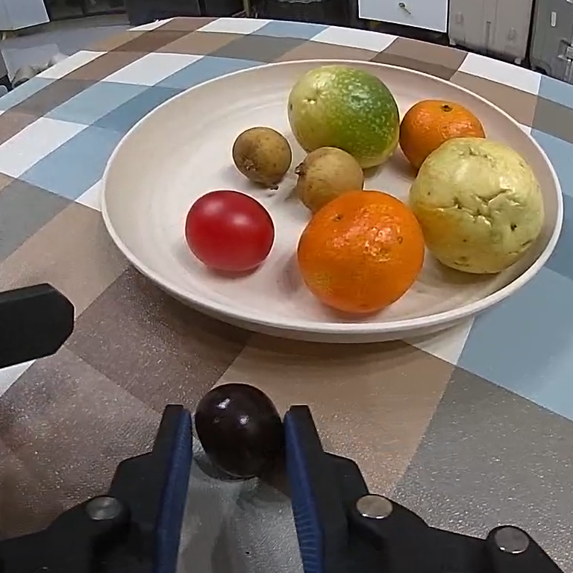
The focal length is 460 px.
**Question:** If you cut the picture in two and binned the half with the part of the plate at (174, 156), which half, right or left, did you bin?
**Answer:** left

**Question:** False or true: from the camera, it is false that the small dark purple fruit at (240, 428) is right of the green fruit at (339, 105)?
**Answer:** true

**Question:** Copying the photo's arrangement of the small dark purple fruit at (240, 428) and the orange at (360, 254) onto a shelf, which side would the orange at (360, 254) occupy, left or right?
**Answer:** right

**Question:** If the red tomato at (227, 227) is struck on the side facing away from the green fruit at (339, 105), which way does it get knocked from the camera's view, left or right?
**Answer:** right

